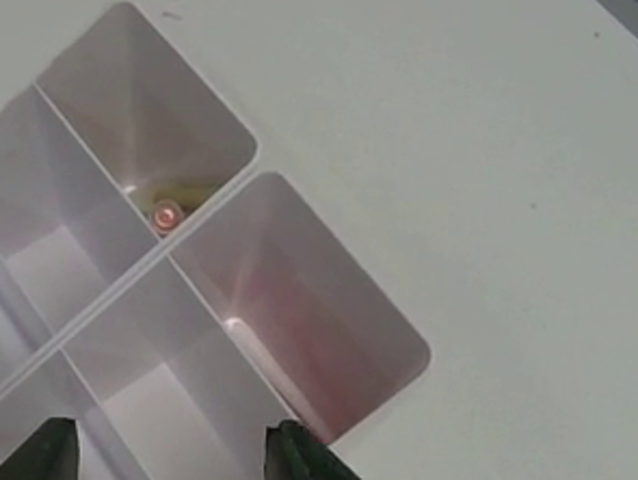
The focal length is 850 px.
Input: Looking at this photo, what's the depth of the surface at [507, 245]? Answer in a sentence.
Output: The surface at [507, 245] sits about 18.7 inches away.
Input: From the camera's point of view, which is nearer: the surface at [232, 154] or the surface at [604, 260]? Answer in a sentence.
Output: It's the surface at [232, 154].
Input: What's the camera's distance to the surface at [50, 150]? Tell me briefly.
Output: Roughly 14.7 inches.
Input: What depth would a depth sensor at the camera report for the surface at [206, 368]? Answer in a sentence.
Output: It's 14.4 inches away.
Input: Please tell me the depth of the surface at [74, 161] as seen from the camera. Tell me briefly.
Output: Close to 13.7 inches.
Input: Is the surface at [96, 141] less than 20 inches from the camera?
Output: Yep
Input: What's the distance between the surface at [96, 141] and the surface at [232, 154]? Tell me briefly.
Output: About 3.9 inches.
